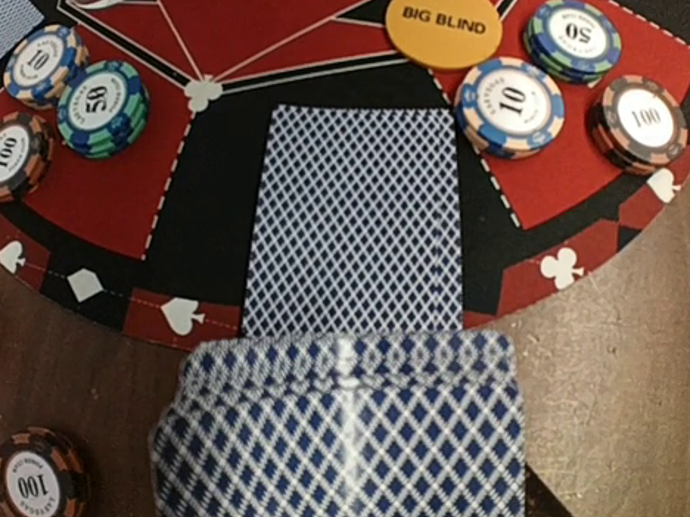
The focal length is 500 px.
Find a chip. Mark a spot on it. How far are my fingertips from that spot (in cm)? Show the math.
Where the fingertips would meet: at (366, 477), depth ≈ 9.3 cm
Chip: at (510, 103), depth ≈ 17.2 cm
Forward = object depth - fingertip depth = 17.2 - 9.3 = 7.9 cm
Right of the fingertips ≈ 5.3 cm
Down from the fingertips ≈ -9.6 cm
Distance = √(forward² + right² + down²) = √(7.9² + 5.3² + (-9.6)²) = 13.5 cm
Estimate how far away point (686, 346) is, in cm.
15.4
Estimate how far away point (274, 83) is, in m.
0.188
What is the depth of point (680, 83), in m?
0.186
